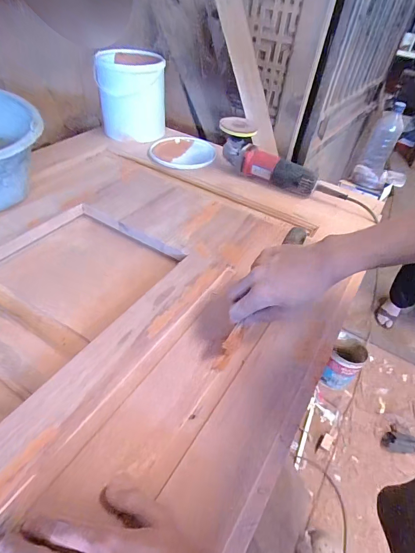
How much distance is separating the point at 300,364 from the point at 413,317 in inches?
69.19

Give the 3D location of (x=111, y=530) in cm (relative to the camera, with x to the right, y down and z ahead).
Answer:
(-7.8, 20.8, 26.7)

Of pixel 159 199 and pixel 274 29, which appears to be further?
pixel 274 29

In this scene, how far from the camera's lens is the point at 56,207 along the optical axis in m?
0.652

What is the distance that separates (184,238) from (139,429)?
13.17 inches

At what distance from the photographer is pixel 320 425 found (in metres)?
1.371

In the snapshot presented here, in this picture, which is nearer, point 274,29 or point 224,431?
point 224,431

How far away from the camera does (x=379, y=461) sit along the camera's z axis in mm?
1281

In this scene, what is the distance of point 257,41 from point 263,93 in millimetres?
219

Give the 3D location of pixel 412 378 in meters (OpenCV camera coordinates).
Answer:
(0.984, 0.489, 1.570)

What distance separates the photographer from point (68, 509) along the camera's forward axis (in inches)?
11.81

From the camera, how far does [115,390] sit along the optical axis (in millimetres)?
386

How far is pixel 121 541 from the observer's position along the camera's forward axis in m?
0.258

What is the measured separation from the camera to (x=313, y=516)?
1.109 metres

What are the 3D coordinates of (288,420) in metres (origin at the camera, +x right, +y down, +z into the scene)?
(0.093, 0.165, 0.375)

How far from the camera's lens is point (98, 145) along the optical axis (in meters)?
0.908

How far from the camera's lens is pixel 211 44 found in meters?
1.040

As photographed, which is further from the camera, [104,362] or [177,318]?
[177,318]

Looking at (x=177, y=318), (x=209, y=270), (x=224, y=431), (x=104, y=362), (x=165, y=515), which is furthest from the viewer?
(x=209, y=270)

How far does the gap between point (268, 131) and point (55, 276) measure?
3.562 ft

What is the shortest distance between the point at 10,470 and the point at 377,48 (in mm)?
2210

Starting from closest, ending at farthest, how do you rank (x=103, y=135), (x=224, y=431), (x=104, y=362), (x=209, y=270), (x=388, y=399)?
1. (x=224, y=431)
2. (x=104, y=362)
3. (x=209, y=270)
4. (x=103, y=135)
5. (x=388, y=399)

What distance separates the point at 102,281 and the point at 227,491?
1.234 feet
